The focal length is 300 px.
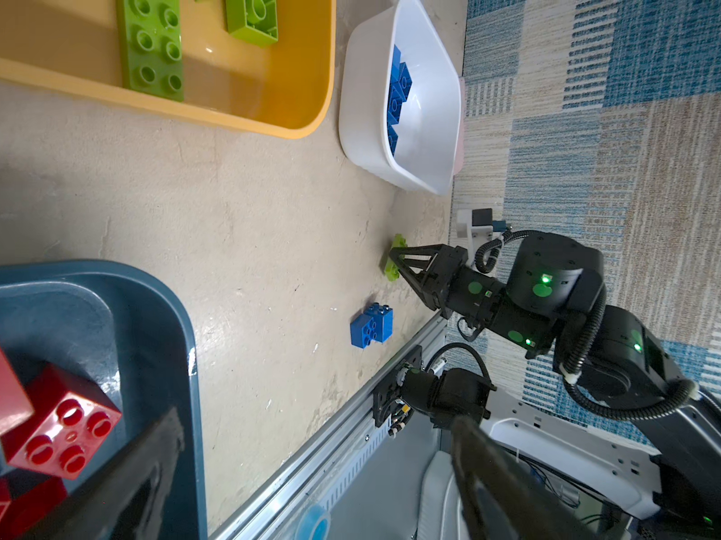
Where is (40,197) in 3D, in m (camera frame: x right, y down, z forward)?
(-0.160, -0.034, 0.130)

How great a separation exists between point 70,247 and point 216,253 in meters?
0.087

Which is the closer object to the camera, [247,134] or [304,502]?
[247,134]

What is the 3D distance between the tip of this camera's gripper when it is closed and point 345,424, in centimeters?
37.0

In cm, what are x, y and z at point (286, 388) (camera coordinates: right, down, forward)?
(-7.8, 11.5, 30.8)

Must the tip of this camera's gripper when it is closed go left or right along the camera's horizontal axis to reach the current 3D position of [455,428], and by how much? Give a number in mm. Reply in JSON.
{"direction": "right", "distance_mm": 41}

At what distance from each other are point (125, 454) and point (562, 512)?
0.316 ft

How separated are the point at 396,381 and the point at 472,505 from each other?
0.481 meters

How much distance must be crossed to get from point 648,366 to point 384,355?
304mm

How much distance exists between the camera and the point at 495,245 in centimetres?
43.6

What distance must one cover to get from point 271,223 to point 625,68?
2.331ft

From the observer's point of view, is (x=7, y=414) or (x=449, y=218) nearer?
(x=7, y=414)

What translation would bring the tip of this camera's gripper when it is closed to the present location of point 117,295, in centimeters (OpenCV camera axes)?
(-12.1, -3.5, 5.5)

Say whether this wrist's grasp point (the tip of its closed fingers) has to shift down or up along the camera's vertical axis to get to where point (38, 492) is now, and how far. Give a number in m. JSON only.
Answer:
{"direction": "down", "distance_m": 0.062}

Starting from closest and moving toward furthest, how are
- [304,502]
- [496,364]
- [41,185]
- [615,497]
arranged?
1. [41,185]
2. [304,502]
3. [615,497]
4. [496,364]

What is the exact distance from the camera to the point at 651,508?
39.9 centimetres

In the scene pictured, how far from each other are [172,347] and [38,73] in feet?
0.388

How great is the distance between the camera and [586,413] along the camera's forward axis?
718 millimetres

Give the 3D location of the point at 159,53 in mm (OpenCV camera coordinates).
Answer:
(-118, -120, 160)

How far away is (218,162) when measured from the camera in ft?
0.686

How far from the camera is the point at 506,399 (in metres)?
0.496

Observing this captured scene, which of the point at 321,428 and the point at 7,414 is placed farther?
the point at 321,428

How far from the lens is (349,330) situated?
40.4cm

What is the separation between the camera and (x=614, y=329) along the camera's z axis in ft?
1.062

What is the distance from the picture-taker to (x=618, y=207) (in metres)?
0.634

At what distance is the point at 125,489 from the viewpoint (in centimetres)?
6.4

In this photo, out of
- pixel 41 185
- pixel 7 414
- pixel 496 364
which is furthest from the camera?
pixel 496 364
